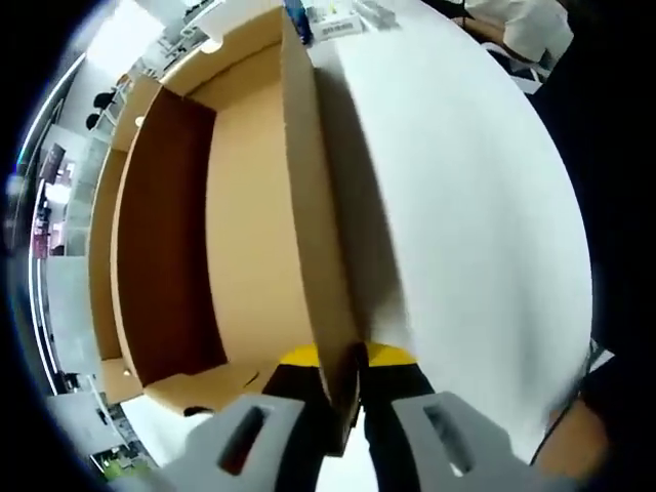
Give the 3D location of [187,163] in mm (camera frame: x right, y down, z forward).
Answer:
(-164, -90, 172)

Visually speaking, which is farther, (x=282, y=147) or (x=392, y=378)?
(x=282, y=147)

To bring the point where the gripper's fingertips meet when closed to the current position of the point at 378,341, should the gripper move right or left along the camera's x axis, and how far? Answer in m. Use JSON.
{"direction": "right", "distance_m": 0.028}

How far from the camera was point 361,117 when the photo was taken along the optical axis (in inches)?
6.19

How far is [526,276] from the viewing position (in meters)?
0.118

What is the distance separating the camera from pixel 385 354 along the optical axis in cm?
8.8

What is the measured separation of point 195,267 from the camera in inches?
6.81

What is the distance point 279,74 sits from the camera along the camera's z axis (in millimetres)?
170

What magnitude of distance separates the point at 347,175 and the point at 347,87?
0.322 feet

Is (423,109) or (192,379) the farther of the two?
(423,109)

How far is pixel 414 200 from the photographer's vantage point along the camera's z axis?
143 mm

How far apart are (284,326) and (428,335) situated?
0.344 feet

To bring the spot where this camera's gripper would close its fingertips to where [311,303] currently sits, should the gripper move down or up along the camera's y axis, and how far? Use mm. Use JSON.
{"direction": "up", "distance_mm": 32}

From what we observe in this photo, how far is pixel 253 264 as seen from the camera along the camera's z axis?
0.534 feet

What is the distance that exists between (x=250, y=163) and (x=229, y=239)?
0.233 ft

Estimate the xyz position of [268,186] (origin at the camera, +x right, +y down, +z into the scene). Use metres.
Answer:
(-0.061, -0.052, 0.167)

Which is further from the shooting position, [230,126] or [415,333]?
[230,126]

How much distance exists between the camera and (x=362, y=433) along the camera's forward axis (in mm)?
131

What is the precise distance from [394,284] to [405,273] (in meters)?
0.011

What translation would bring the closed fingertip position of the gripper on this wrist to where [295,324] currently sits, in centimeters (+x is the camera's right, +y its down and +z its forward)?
(-3.2, 0.5, 2.6)

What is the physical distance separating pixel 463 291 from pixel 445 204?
2.43 inches

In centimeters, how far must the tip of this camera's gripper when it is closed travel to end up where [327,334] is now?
5.0

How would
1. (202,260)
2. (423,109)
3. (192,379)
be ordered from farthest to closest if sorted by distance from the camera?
(202,260) > (423,109) > (192,379)

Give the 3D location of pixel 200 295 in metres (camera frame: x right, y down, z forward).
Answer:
(-0.135, 0.045, 0.171)

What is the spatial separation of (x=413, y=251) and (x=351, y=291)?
0.164 feet

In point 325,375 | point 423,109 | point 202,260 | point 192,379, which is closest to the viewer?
point 325,375

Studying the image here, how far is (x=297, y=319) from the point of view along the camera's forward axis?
0.492 ft
